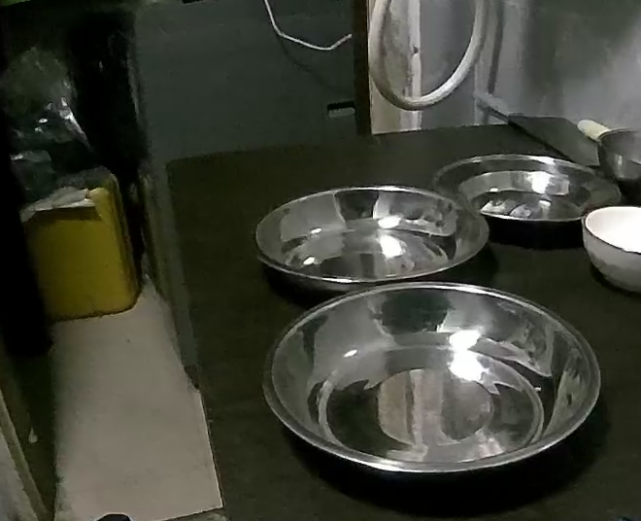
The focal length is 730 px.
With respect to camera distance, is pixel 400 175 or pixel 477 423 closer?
pixel 477 423

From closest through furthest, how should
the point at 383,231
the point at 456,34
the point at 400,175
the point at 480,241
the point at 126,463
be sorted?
the point at 480,241
the point at 383,231
the point at 400,175
the point at 456,34
the point at 126,463

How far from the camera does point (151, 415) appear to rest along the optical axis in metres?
1.58

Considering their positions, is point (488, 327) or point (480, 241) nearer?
point (488, 327)

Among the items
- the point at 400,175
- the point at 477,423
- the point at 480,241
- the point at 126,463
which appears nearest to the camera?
the point at 477,423

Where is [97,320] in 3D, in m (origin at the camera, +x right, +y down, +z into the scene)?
(-0.630, 0.158, 1.969)

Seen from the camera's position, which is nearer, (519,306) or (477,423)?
(477,423)

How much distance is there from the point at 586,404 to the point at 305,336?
15.6cm

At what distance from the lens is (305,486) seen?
32.1 cm

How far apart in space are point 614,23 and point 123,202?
4.912ft

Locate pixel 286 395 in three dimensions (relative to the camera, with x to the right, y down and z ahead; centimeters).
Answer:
(-1.7, 6.6, 35.3)

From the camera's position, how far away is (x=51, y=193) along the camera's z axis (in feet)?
5.87

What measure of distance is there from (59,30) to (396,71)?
130.4cm

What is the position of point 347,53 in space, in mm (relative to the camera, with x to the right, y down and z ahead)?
(49, -416, 1413)

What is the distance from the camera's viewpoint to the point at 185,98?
4.438ft

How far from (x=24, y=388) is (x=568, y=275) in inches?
60.88

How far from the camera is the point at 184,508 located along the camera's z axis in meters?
1.31

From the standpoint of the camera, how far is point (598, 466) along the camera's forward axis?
0.32 metres

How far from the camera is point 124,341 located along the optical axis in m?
1.87

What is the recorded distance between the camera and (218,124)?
1.39 meters

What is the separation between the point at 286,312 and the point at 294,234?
0.09 m

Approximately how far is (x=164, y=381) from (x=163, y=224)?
0.43 metres

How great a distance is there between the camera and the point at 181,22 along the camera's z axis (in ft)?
4.25
